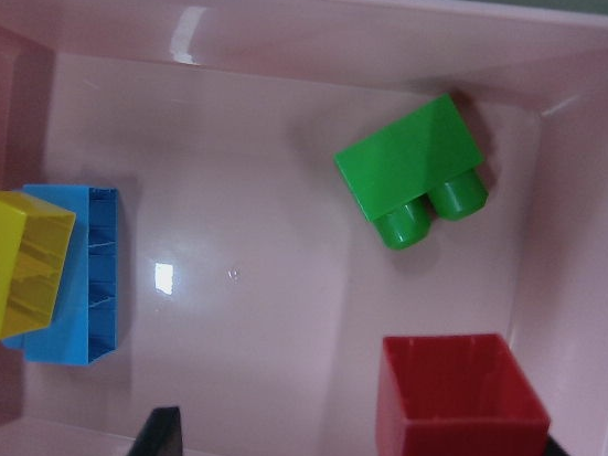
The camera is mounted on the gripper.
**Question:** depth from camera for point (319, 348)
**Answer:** 291mm.

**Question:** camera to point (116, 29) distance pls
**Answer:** 246mm.

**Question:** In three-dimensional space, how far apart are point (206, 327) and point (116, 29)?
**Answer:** 164mm.

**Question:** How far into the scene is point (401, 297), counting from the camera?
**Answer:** 286mm.

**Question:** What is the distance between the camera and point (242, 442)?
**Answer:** 298mm.

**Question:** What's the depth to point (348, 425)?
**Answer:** 292mm.

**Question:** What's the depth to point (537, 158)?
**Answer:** 273mm.

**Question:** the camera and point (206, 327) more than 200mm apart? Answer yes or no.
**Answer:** Yes.

